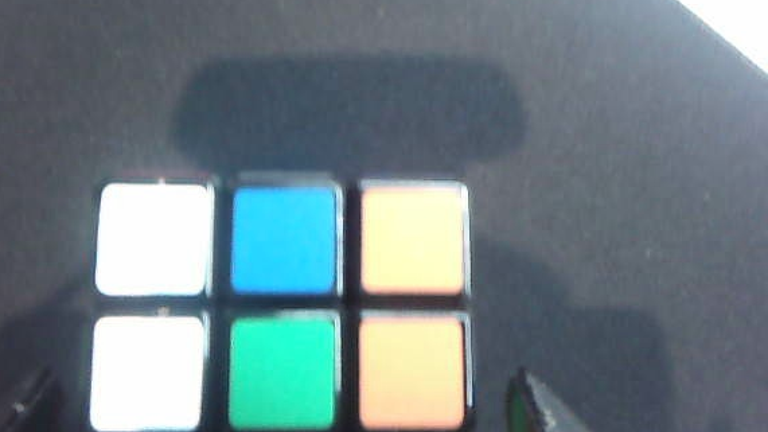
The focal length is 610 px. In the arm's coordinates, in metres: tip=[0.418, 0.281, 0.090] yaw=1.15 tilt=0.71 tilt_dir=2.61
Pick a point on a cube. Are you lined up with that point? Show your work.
Cube: pixel (284, 318)
Where the gripper would land, going straight down: (288, 391)
Gap right in the image ≈ -0.001 m
Gap up in the image ≈ 0.012 m
Image right, in the arm's axes = (cos(yaw), sin(yaw)) = (cos(1.15), sin(1.15)) = (0.408, 0.913)
Image up, in the arm's axes = (-sin(yaw), cos(yaw)) = (-0.913, 0.408)
Move = gap right * image right + gap up * image up = -0.001 * (0.408, 0.913) + 0.012 * (-0.913, 0.408) = (-0.011, 0.004) m
New position = tip + move = (0.418, 0.281) + (-0.011, 0.004) = (0.407, 0.285) m
Length of the move = sqrt((-0.011)^2 + 0.004^2) = 0.012 m
Lined up (within 0.02 m)? 0.012 < 0.02, so yes
